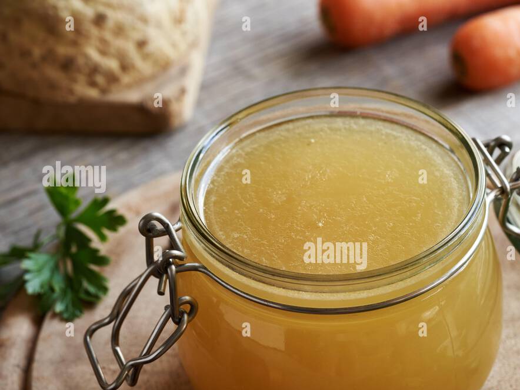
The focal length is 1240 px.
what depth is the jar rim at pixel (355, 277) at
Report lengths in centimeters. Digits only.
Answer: 37
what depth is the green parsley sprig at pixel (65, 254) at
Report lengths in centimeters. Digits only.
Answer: 48
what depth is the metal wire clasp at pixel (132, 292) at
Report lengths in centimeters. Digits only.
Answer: 40
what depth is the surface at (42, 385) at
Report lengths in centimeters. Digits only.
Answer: 44
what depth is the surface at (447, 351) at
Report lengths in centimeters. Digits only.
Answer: 39
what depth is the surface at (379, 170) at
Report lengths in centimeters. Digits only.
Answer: 41
